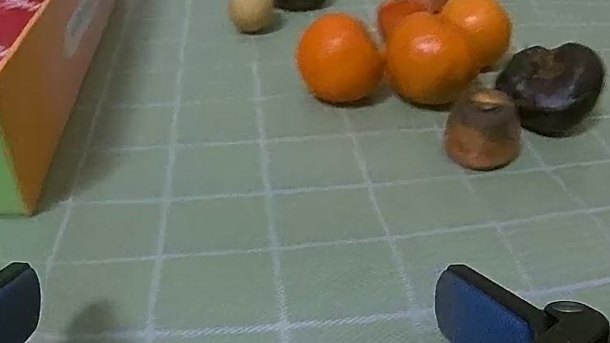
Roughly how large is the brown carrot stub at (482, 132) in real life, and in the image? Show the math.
Physical span ≈ 3.1 cm
Opposite edges: (482, 88), (482, 170)
Span in the image = 170 − 88 = 82 px
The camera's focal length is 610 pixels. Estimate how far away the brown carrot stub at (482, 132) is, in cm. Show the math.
Depth = focal length × physical span / span in the image = 610 × 3.1 / 82 = 23.1 cm
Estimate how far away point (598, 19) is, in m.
0.340
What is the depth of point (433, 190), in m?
0.214
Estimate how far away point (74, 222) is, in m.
0.211
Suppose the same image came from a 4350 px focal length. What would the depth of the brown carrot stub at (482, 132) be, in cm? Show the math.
Depth = focal length × physical span / span in the image = 4350 × 3.1 / 82 = 164.5 cm
